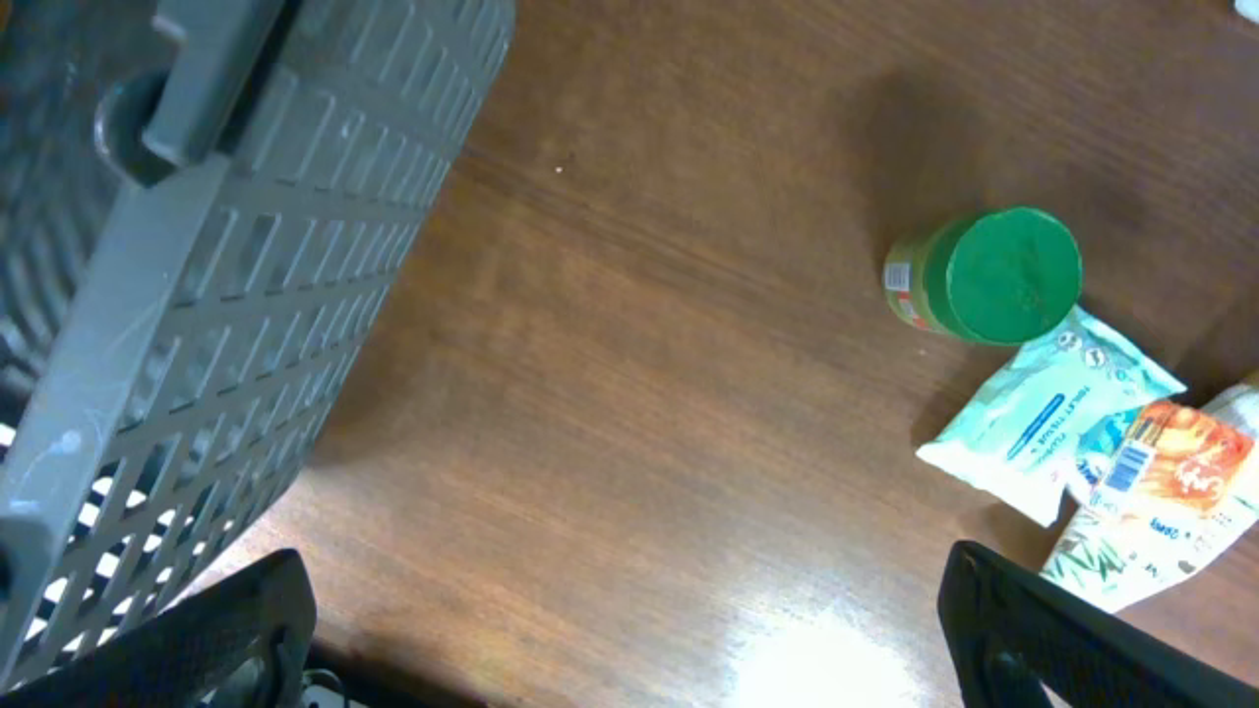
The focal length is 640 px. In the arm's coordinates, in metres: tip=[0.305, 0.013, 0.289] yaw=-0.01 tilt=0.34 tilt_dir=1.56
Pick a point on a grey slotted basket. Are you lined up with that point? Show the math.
Grey slotted basket: at (246, 252)
Spot straight below the gripper: (629, 356)
Offset right in the picture ≈ -0.105 m
Offset up in the picture ≈ 0.051 m
Picture right, in the arm's axes = (cos(yaw), sin(yaw)) = (cos(-0.01), sin(-0.01)) = (1.000, -0.010)
Picture up, in the arm's axes = (-sin(yaw), cos(yaw)) = (0.010, 1.000)
Move = offset right × picture right + offset up × picture up = -0.105 × (1.000, -0.010) + 0.051 × (0.010, 1.000) = (-0.104, 0.052) m
Goal = tip + move = (0.305, 0.013) + (-0.104, 0.052) = (0.201, 0.065) m
Distance to move = √((-0.104)² + 0.052²) = 0.116 m
Lined up (within 0.02 m)? 0.116 ≥ 0.02, so no
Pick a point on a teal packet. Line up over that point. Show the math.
Teal packet: at (1077, 376)
Spot straight below the gripper: (629, 356)
Offset right in the picture ≈ 0.245 m
Offset up in the picture ≈ -0.003 m
Picture right, in the arm's axes = (cos(yaw), sin(yaw)) = (cos(-0.01), sin(-0.01)) = (1.000, -0.010)
Picture up, in the arm's axes = (-sin(yaw), cos(yaw)) = (0.010, 1.000)
Move = offset right × picture right + offset up × picture up = 0.245 × (1.000, -0.010) + (-0.003) × (0.010, 1.000) = (0.245, -0.005) m
Goal = tip + move = (0.305, 0.013) + (0.245, -0.005) = (0.550, 0.008) m
Distance to move = √(0.245² + (-0.005)²) = 0.245 m
Lined up already (within 0.02 m)? 0.245 ≥ 0.02, so no
